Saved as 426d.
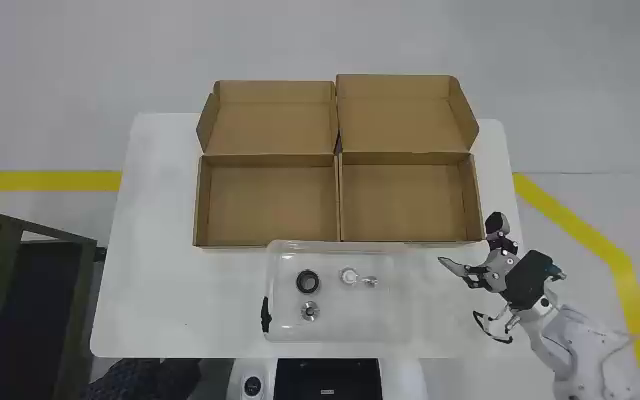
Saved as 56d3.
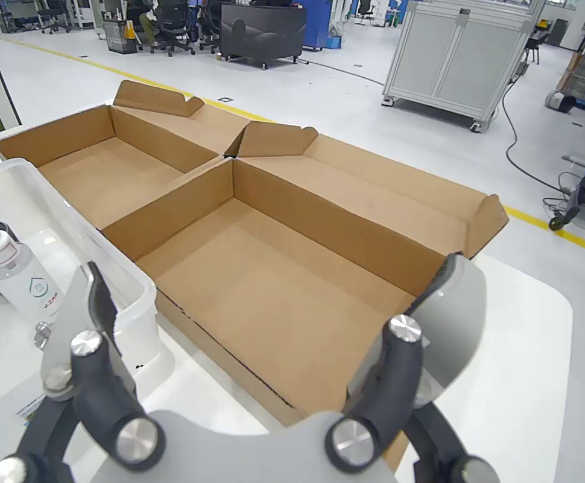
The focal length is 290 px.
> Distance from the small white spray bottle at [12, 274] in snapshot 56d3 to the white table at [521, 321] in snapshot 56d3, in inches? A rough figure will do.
I get 21 inches.
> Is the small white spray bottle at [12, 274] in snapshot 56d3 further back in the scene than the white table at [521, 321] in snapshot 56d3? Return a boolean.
false
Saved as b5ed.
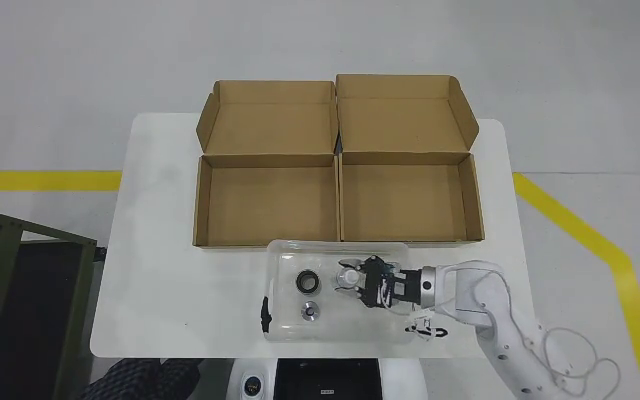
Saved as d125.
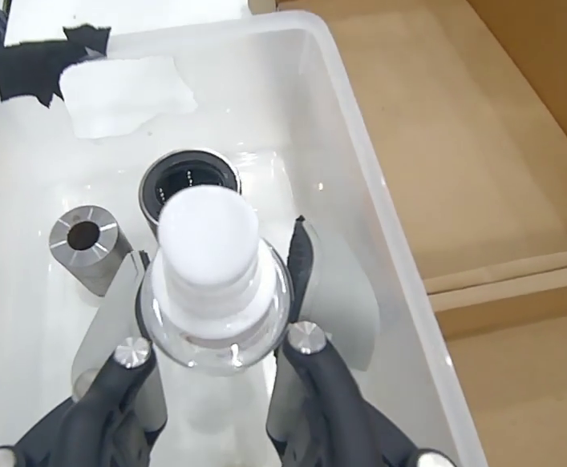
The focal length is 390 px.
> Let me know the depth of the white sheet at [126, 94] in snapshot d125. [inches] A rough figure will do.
Roughly 9 inches.
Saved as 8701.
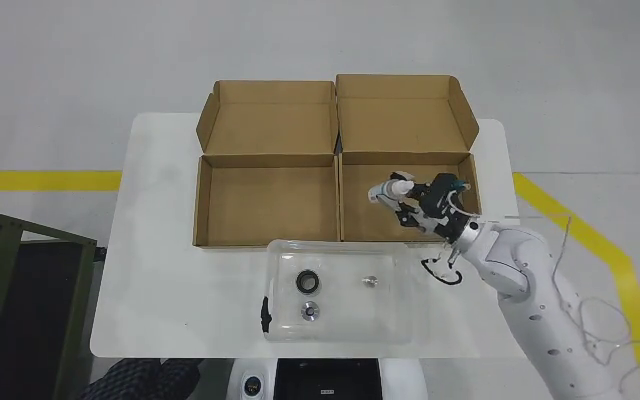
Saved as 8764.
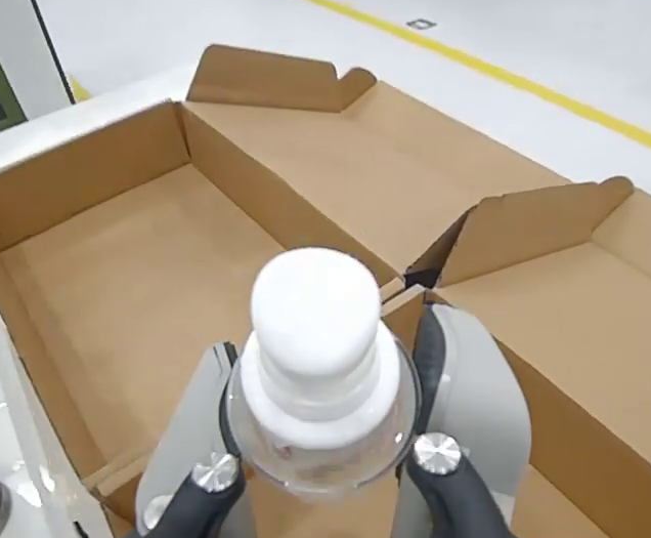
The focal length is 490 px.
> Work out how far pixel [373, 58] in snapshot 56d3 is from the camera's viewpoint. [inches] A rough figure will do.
Roughly 191 inches.
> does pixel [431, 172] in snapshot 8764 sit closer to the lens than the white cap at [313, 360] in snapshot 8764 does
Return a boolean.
false
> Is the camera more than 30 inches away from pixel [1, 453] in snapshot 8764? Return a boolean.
false
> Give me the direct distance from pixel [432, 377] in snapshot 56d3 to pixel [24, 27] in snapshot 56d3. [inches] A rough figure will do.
Just about 277 inches.
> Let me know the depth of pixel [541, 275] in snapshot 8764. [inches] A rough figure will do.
Maybe 14 inches.
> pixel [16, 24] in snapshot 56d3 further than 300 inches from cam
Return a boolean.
false
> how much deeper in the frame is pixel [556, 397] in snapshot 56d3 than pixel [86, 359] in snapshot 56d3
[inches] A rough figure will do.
9 inches, approximately.
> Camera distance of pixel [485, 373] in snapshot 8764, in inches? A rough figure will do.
The camera is 4 inches from pixel [485, 373] in snapshot 8764.
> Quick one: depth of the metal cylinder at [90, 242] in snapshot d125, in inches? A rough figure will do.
Close to 8 inches.
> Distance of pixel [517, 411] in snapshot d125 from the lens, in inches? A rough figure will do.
Its depth is about 9 inches.
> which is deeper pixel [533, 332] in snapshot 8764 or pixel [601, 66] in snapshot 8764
Pixel [601, 66] in snapshot 8764 is deeper.
